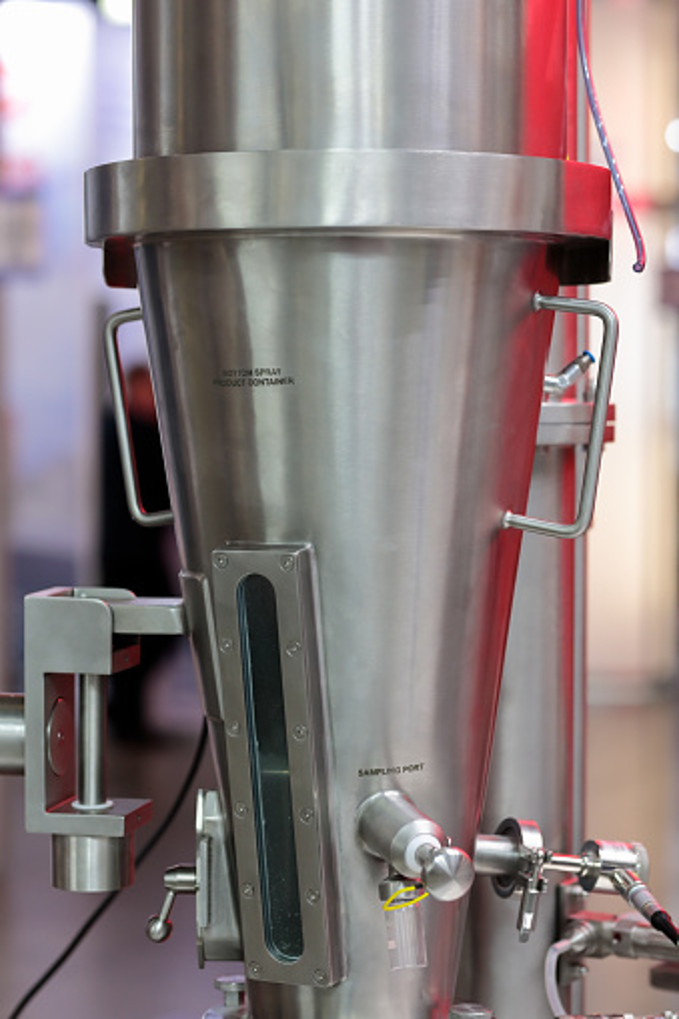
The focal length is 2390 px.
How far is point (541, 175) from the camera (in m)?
1.432
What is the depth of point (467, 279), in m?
1.435
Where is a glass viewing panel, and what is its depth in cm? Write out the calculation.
Position in the image: (271, 765)
Edge pixels: (255, 573), (291, 961)
Size in pixels = √((291 - 255)² + (961 - 573)²) = 390 px
Real size ≈ 24.0 cm
Depth = focal length · real size / size in pixels = 2390 · 24.0 / 390 = 147.1 cm
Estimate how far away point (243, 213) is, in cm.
140.1
